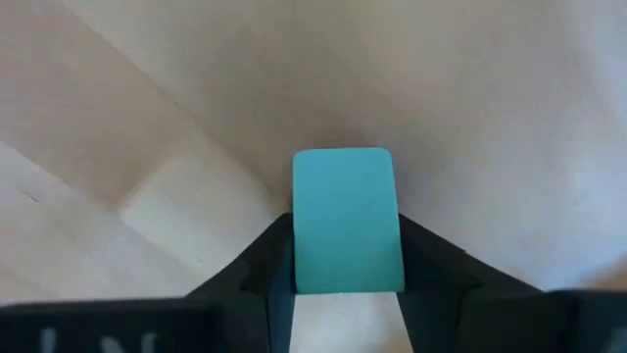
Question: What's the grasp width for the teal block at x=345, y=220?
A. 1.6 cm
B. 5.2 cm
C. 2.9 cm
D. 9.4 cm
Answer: C.

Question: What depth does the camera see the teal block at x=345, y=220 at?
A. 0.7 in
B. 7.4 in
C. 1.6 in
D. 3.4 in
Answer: D.

